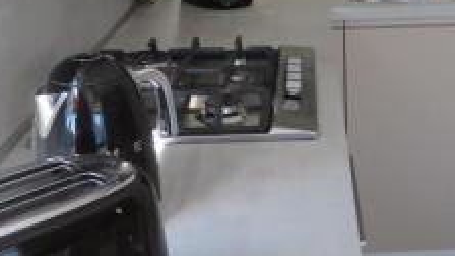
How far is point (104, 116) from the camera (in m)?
1.306
